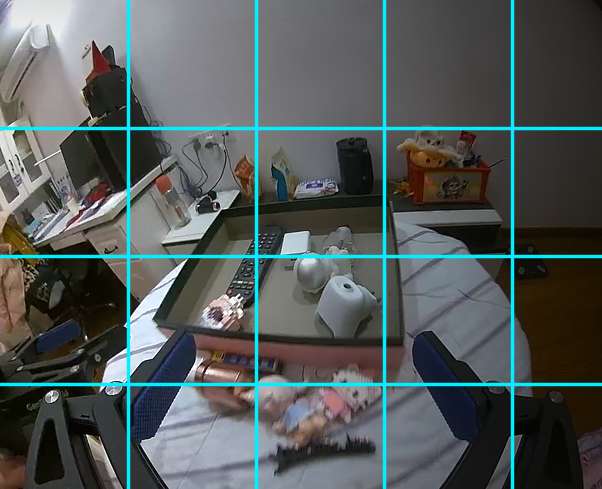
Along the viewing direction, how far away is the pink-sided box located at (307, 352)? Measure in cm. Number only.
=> 22.7
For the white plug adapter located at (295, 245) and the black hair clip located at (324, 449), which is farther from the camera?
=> white plug adapter
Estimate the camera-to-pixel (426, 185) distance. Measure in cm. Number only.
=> 89.6
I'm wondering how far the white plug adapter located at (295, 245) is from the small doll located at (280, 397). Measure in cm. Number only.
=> 21.0
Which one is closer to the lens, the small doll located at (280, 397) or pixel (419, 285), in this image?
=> small doll located at (280, 397)
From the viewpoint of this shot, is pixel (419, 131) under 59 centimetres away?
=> no
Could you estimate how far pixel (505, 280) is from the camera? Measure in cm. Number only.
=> 99.2
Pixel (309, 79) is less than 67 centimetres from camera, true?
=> no
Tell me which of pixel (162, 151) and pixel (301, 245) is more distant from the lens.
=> pixel (162, 151)
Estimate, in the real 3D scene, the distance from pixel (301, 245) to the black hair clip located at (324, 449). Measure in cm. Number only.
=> 25.9
